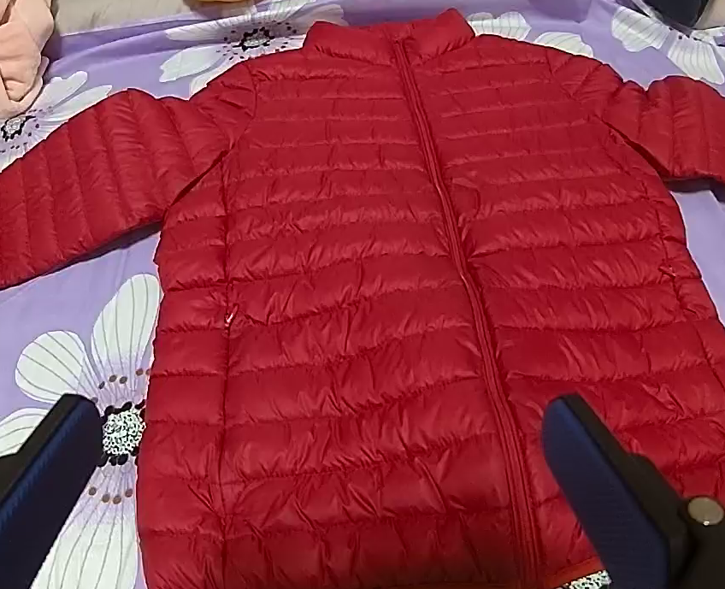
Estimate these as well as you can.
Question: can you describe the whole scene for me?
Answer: a zipped-up puffer jacket in red lies face up with its sleeves spread out to the sides. under it is a purple cloth printed with large white flowers, and a bit of pinkish fabric shows in the top left corner. two dark gripper fingers with blue inner sides reach in from the lower left and lower right.

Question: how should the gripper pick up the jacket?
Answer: pinch the fabric gently, avoiding the zipper

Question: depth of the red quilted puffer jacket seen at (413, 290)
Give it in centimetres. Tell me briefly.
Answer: Along the camera's viewing axis, the red quilted puffer jacket seen at (413, 290) is 32.4cm out.

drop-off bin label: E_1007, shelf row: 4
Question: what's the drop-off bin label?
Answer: the drop-off bin label is E_1007.

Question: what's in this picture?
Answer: a red quilted jacket is laid out flat on a purple sheet with big white flowers, with two dark gripper fingers at the bottom edges.

